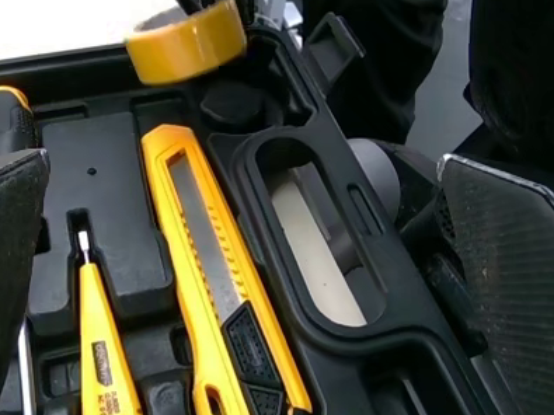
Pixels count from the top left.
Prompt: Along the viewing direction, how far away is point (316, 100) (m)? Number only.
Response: 0.233

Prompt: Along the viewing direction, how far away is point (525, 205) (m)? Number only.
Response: 0.079

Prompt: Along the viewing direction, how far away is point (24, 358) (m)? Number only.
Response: 0.158

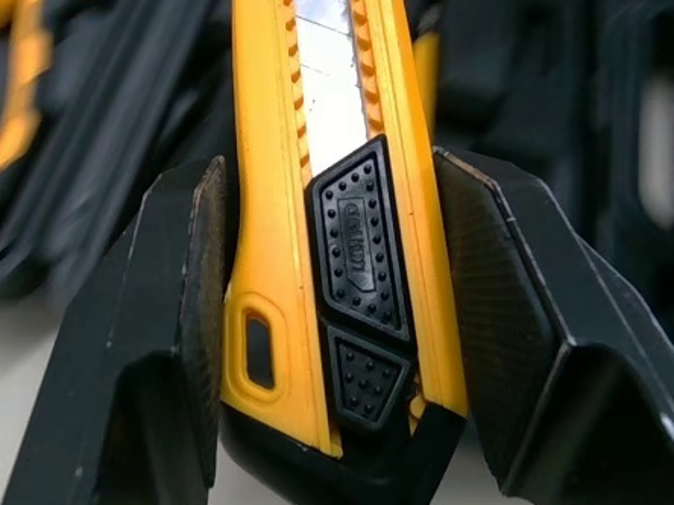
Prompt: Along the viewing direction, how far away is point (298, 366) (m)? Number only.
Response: 0.083

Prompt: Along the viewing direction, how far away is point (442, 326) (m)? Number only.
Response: 0.085

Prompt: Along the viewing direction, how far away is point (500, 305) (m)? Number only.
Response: 0.071

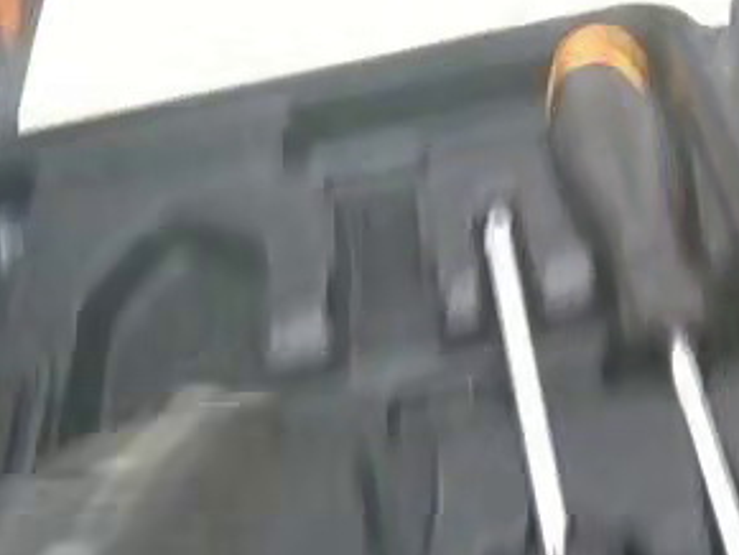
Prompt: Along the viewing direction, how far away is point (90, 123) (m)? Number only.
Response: 0.255

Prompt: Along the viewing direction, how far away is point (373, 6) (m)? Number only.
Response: 0.292

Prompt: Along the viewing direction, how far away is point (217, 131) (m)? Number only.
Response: 0.243

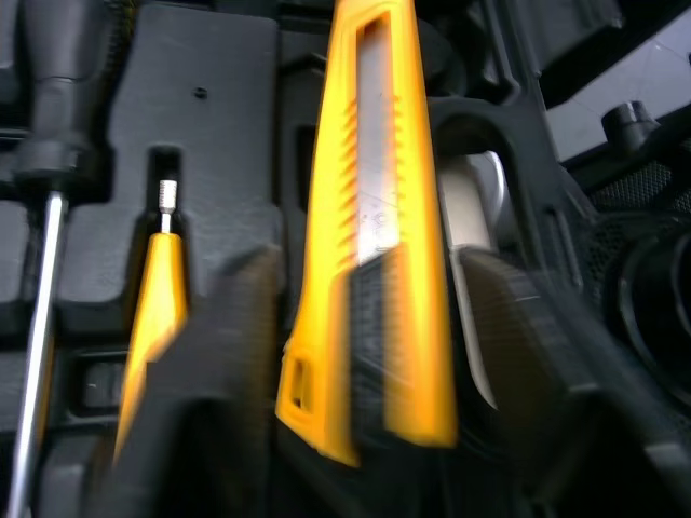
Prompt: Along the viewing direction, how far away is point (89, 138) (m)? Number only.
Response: 0.115

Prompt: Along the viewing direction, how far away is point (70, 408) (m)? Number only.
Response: 0.098

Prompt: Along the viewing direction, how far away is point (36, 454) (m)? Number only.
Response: 0.090

